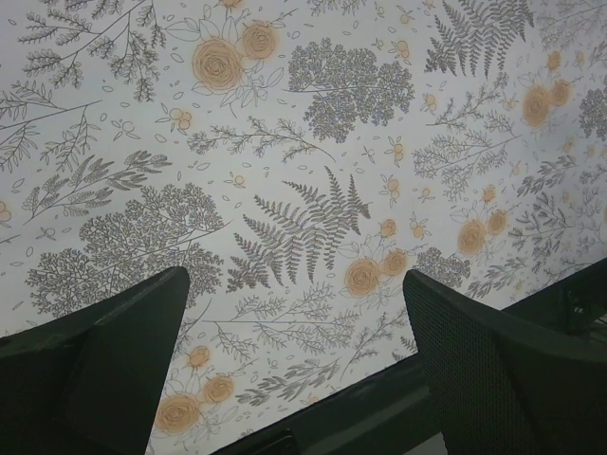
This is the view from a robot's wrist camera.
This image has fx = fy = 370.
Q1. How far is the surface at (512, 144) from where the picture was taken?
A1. 42.4cm

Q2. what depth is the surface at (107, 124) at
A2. 27.5cm

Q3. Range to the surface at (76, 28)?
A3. 25.8cm

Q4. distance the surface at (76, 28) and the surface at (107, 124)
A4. 6.6cm

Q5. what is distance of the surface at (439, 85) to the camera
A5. 37.4cm

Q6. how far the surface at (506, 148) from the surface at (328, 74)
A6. 23.5cm

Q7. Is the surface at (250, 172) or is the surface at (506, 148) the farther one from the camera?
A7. the surface at (506, 148)

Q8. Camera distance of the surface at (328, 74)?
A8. 33.0cm

